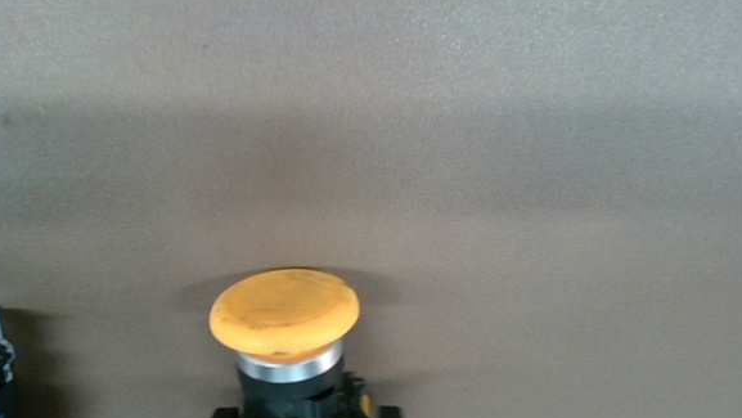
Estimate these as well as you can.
<question>Please work out how wide the yellow button located at x=278, y=317 is.</question>
<answer>3.7cm</answer>
